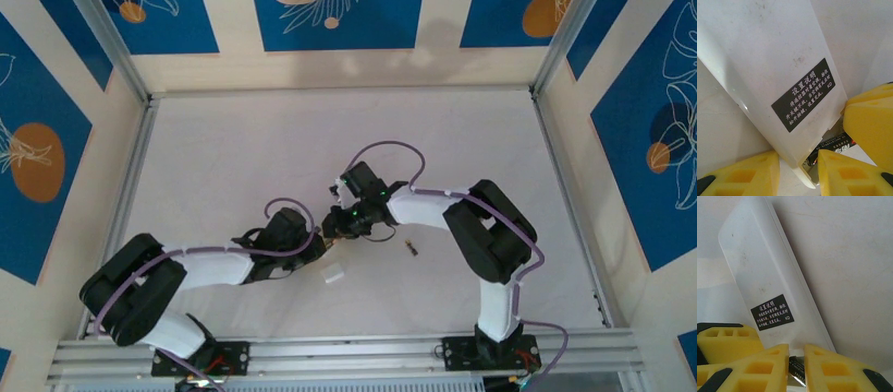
Would the battery at x=796, y=369 be more than 6 cm from the camera in this shot?
Yes
I want to know how far pixel x=835, y=309 is from pixel x=795, y=369.
4.4 cm
I'd like to know which is nearer the camera: pixel x=719, y=337 or pixel x=840, y=356.
Pixel x=840, y=356
Estimate the distance between the camera and pixel x=795, y=369.
9.8 cm
Pixel x=835, y=309 — depth?
9.2 cm
which one closer to camera, pixel x=810, y=235 or pixel x=872, y=234?
Pixel x=872, y=234
